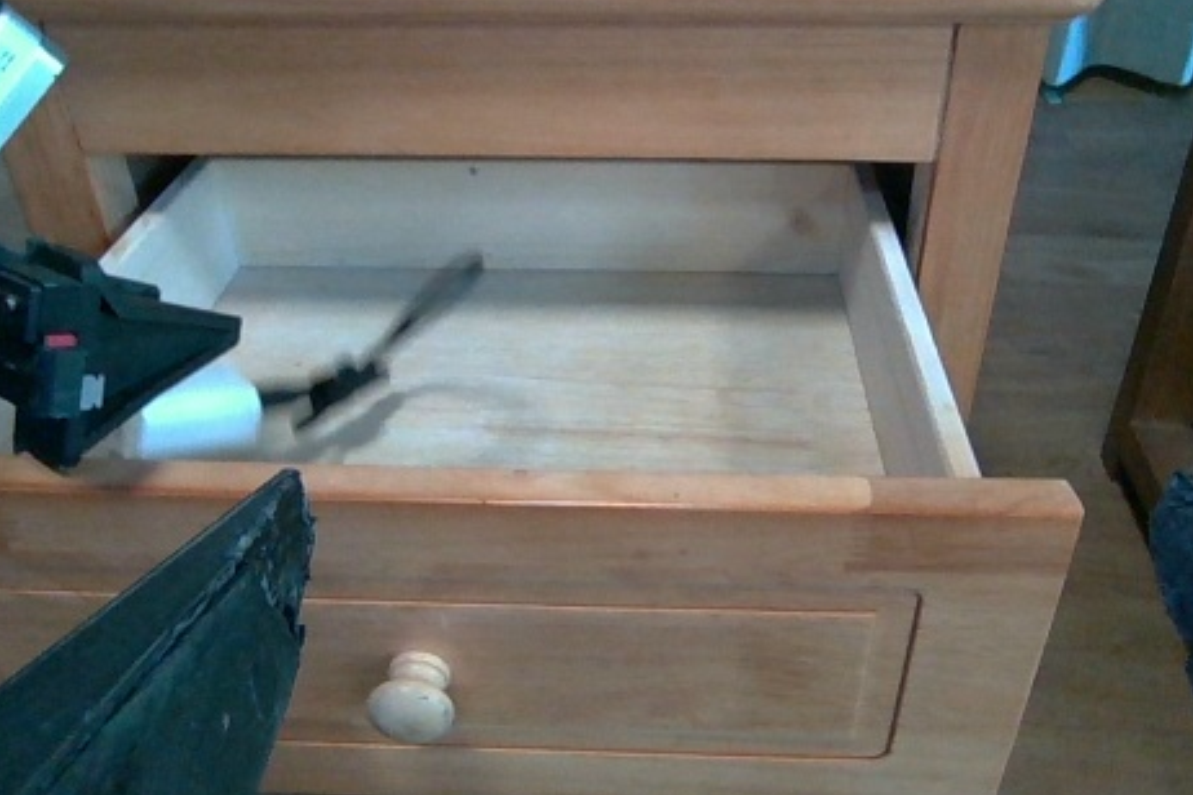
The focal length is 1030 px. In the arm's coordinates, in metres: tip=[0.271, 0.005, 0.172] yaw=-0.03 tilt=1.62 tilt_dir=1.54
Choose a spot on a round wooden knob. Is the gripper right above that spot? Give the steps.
Round wooden knob: pixel (414, 693)
Spot straight below the gripper: below the image
Gap right in the image ≈ -0.075 m
Gap up in the image ≈ 0.125 m
Image right, in the arm's axes = (cos(yaw), sin(yaw)) = (cos(-0.03), sin(-0.03)) = (1.000, -0.030)
Image up, in the arm's axes = (-sin(yaw), cos(yaw)) = (0.030, 1.000)
Move = gap right × image right + gap up × image up = -0.075 × (1.000, -0.030) + 0.125 × (0.030, 1.000) = (-0.071, 0.127) m
Goal = tip + move = (0.271, 0.005) + (-0.071, 0.127) = (0.200, 0.132) m
Distance to move = √((-0.071)² + 0.127²) = 0.145 m
Lined up (within 0.02 m)? 0.145 ≥ 0.02, so no
